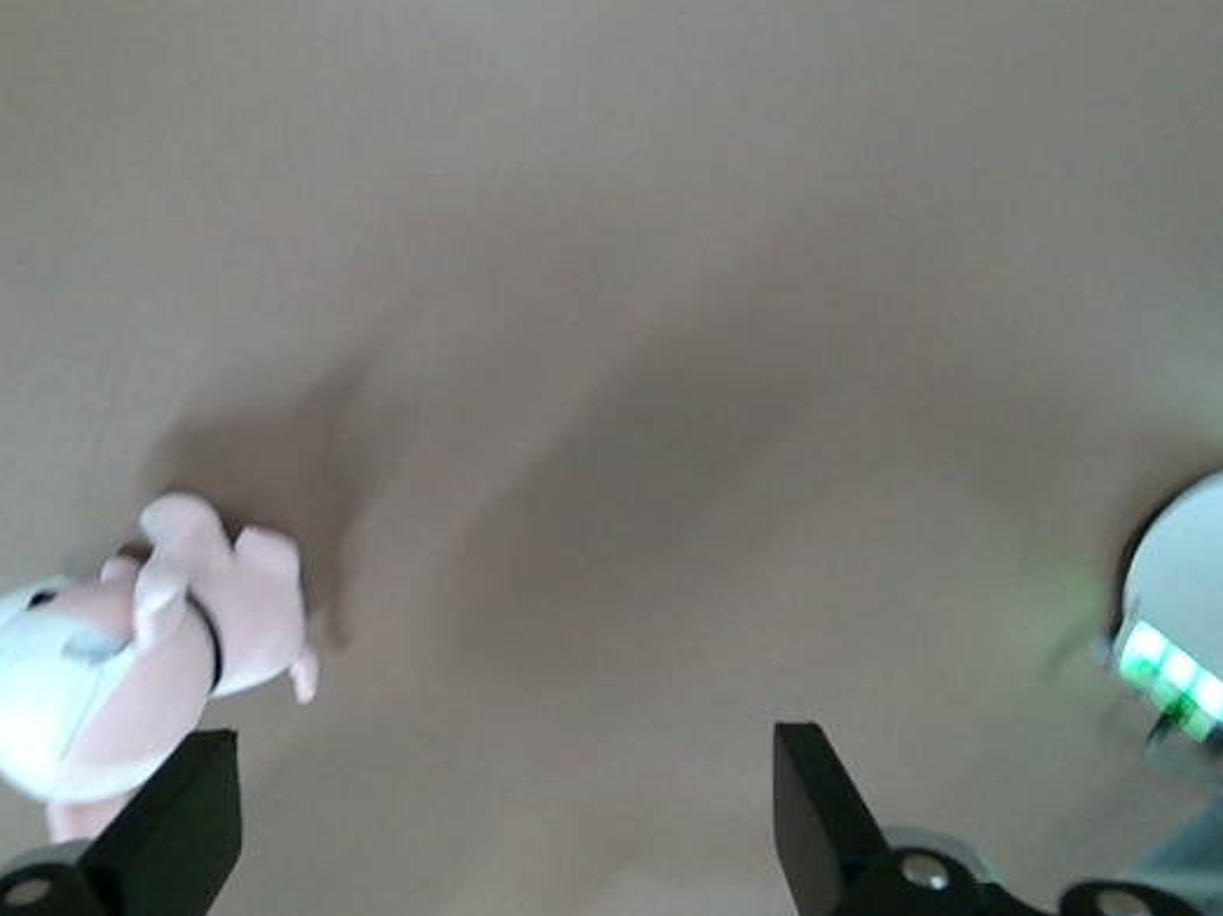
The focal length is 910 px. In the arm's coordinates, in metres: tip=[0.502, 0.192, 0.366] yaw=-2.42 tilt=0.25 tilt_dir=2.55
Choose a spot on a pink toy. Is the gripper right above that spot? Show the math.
Pink toy: at (83, 680)
Where the gripper would land: (495, 286)
Error right in the picture ~ -0.186 m
Error up in the picture ~ -0.132 m
Picture right, in the arm's axes = (cos(yaw), sin(yaw)) = (cos(-2.42), sin(-2.42)) = (-0.751, -0.661)
Picture up, in the arm's axes = (-sin(yaw), cos(yaw)) = (0.661, -0.751)
Move = error right * picture right + error up * picture up = -0.186 * (-0.751, -0.661) + (-0.132) * (0.661, -0.751) = (0.052, 0.222) m
New position = tip + move = (0.502, 0.192) + (0.052, 0.222) = (0.554, 0.414) m
Length of the move = sqrt(0.052**2 + 0.222**2) = 0.228 m
Lined up (within 0.02 m)? 0.228 >= 0.02, so no
